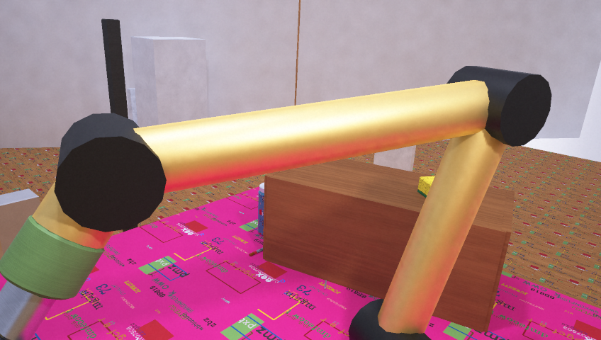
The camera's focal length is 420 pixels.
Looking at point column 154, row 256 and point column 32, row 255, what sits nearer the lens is point column 32, row 255.
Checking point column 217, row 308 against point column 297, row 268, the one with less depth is point column 217, row 308.
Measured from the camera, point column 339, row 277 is 38.2 inches away.
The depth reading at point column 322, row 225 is 37.5 inches.
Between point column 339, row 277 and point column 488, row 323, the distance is 12.6 inches.
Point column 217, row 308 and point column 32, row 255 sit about 22.1 inches from each other.
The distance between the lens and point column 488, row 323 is 33.1 inches.
